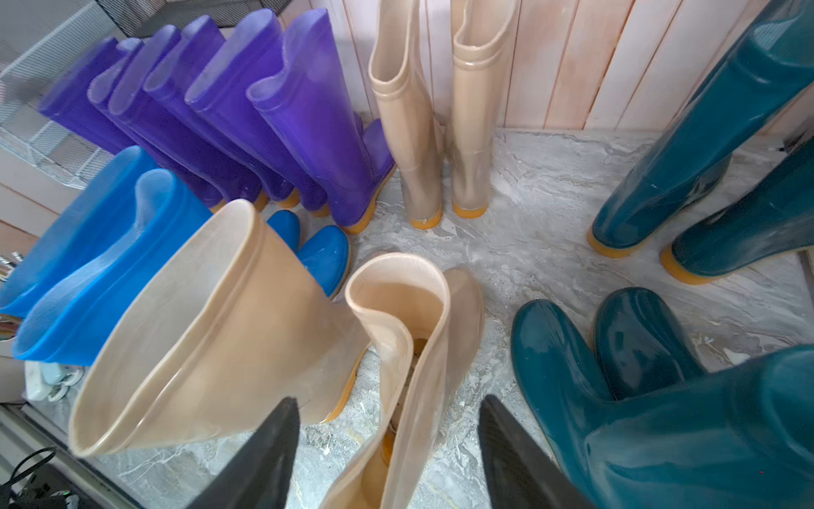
(1) Is the gap between the fingertips and the beige rain boot seen at (484, 20) smaller than 0.19 metres?
Solution: no
(2) How big is the sideways gap from the hand to the dark teal boot seen at (708, 133), and which way in m?
Solution: right: 0.240 metres
(3) tcp to the dark teal boot seen at (708, 133) along the approach axis, how far
Report lengths in m.
Solution: 0.170 metres
(4) Relative to where the hand is now, is the end purple boot seen at (301, 99) left or right?
Solution: left
(5) From the wrist camera's point of view, how high or low is the dark teal boot seen at (708, 133) relative to the gripper's aim in m?
Solution: up: 0.066 metres
(6) Distance the end effector must still advance to draw level with the end purple boot seen at (301, 99) in m?
Solution: 0.273 metres
(7) Where does the end purple boot seen at (301, 99) lie vertically with respect to the gripper's line of approach, according to the wrist camera in m?
Solution: up: 0.087 metres
